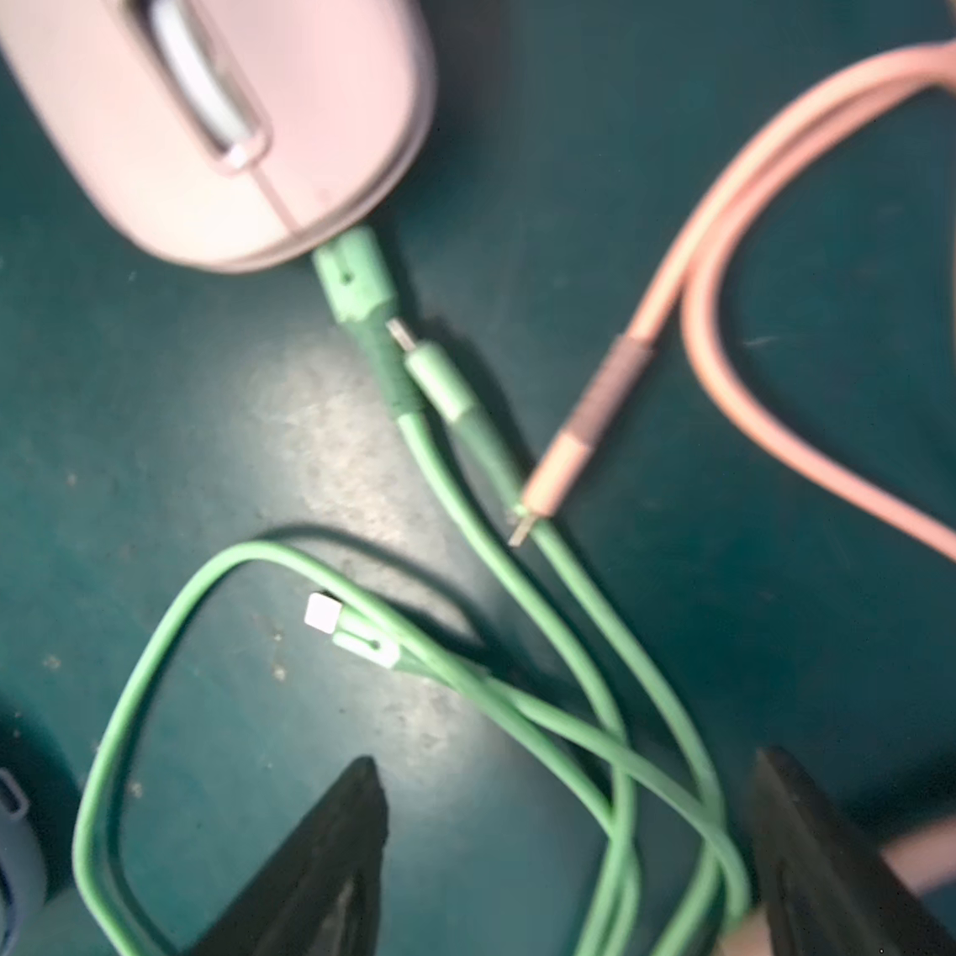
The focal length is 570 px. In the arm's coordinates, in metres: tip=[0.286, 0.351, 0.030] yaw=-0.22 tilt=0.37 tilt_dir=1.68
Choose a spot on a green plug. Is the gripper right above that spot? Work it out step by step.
Green plug: at (359, 280)
Spot straight below the gripper: (567, 744)
Error right in the picture ≈ -0.037 m
Error up in the picture ≈ 0.082 m
Picture right, in the arm's axes = (cos(yaw), sin(yaw)) = (cos(-0.22), sin(-0.22)) = (0.976, -0.218)
Picture up, in the arm's axes = (-sin(yaw), cos(yaw)) = (0.218, 0.976)
Move = error right · picture right + error up · picture up = -0.037 · (0.976, -0.218) + 0.082 · (0.218, 0.976) = (-0.018, 0.088) m
New position = tip + move = (0.286, 0.351) + (-0.018, 0.088) = (0.268, 0.439) m
Length of the move = √((-0.018)² + 0.088²) = 0.090 m
Lined up (within 0.02 m)? 0.090 ≥ 0.02, so no
